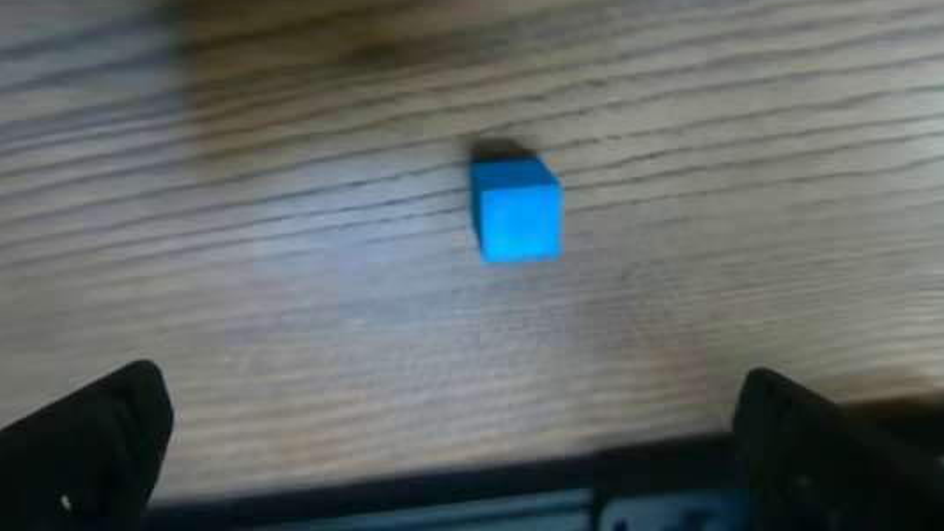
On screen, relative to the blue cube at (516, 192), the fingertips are lower.
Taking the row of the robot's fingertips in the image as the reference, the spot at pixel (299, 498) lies below it.
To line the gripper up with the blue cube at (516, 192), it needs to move 1.9 cm right.
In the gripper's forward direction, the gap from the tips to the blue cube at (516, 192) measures 9.5 cm.
